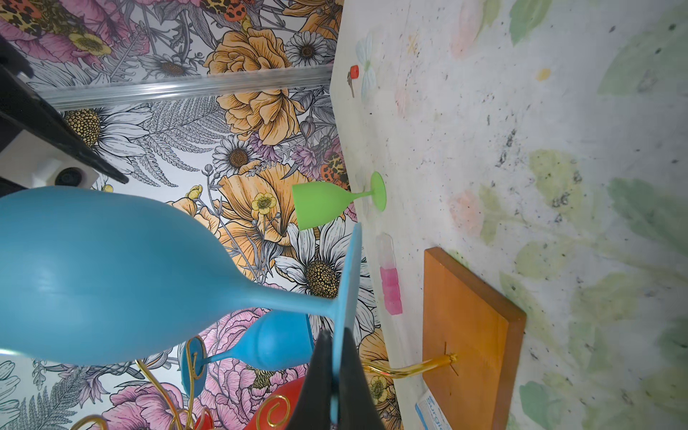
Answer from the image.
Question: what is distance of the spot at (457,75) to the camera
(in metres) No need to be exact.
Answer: I'd say 0.24 metres.

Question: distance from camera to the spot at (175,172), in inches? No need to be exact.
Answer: Roughly 26 inches from the viewpoint.

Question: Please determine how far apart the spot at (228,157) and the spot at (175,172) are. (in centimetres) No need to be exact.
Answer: Just about 14 centimetres.

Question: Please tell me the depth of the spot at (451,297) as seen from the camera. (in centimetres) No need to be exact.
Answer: The spot at (451,297) sits about 27 centimetres away.

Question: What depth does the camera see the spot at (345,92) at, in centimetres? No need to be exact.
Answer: Its depth is about 59 centimetres.

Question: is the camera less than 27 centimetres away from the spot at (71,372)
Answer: no

